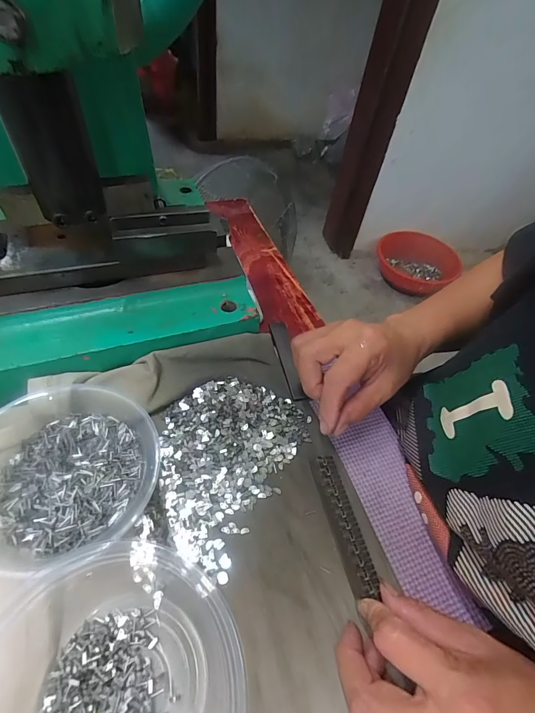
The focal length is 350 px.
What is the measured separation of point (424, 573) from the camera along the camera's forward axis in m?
0.256

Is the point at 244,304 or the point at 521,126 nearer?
the point at 244,304

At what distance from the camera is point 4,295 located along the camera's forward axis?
29.2 centimetres

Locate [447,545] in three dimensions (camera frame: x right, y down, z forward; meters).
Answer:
(0.126, 0.132, 0.247)

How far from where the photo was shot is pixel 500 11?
1.015 meters

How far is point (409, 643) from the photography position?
180 millimetres

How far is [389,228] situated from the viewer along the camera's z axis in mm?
1645

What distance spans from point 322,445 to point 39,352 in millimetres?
241

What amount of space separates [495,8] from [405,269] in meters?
0.905

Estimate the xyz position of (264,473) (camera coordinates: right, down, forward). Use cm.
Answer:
(-0.2, 9.4, 28.3)

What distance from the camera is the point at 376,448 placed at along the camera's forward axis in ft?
1.028

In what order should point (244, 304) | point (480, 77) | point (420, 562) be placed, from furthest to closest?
point (480, 77)
point (244, 304)
point (420, 562)

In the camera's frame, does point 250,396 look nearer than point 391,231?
Yes

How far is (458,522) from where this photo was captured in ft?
0.786

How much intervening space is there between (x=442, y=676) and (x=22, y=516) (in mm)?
253

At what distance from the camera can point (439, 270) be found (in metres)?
1.699

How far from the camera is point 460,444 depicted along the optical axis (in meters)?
0.255

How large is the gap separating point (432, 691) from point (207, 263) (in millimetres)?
337

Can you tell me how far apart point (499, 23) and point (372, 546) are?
1.501 m

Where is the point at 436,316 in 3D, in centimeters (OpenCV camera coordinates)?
(16.0, -3.8, 33.6)

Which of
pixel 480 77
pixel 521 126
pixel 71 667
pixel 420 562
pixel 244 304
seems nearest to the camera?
pixel 71 667

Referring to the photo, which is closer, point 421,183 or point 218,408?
point 218,408

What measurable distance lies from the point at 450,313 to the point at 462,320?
0.012 metres
